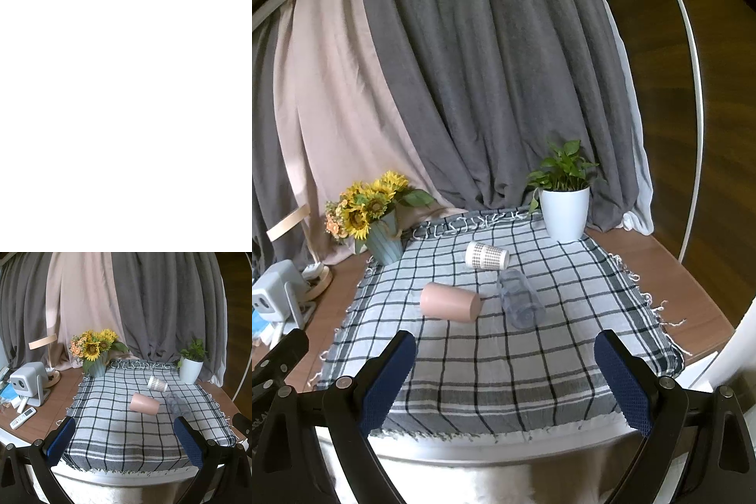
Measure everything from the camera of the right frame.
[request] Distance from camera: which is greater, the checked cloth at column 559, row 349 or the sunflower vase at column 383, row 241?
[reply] the sunflower vase
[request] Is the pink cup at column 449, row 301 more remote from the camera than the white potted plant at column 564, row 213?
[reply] no
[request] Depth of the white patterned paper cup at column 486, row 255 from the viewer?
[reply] 56.6 centimetres
